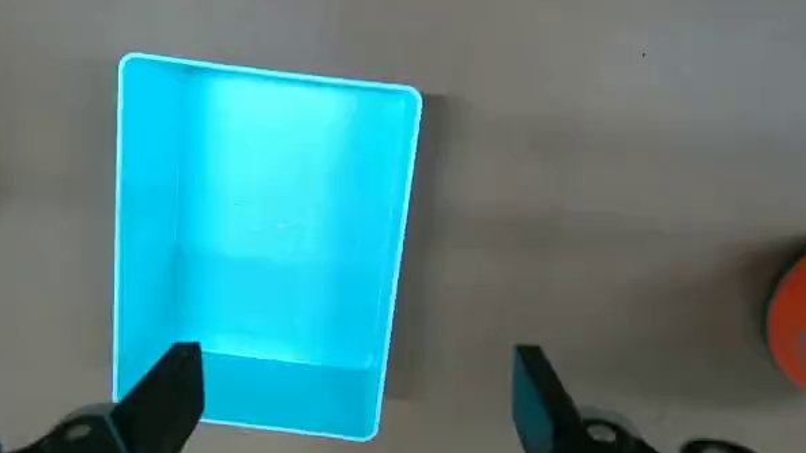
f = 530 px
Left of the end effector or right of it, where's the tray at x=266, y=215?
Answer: left
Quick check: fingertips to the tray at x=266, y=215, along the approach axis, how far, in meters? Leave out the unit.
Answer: 0.38
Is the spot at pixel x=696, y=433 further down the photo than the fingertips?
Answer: yes
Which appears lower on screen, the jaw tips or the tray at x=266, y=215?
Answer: the jaw tips
